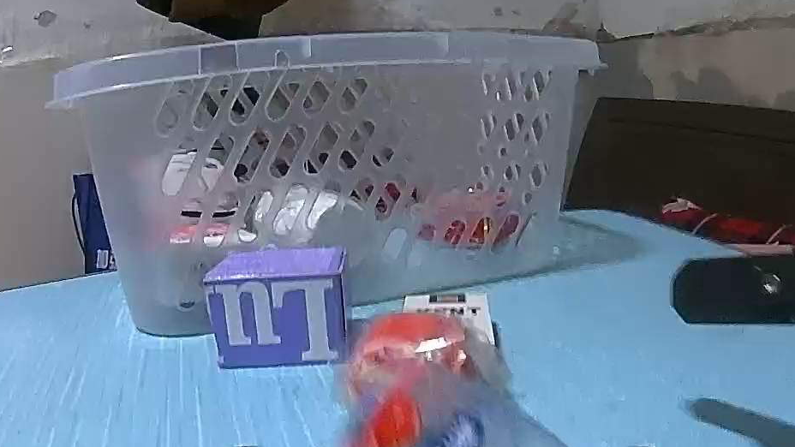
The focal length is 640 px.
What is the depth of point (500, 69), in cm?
29.4
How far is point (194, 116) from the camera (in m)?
0.246
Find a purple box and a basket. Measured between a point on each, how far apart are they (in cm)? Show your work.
Purple box: at (273, 300), depth ≈ 24.3 cm
Basket: at (416, 152), depth ≈ 29.9 cm
Difference in the image plane ≈ 8.9 cm
Depth difference = 29.9 - 24.3 = 5.6 cm
Total distance = sqrt(difference in the image plane^2 + depth difference^2) = sqrt(8.9^2 + 5.6^2) = 10.5 cm
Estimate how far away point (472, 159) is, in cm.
31.5
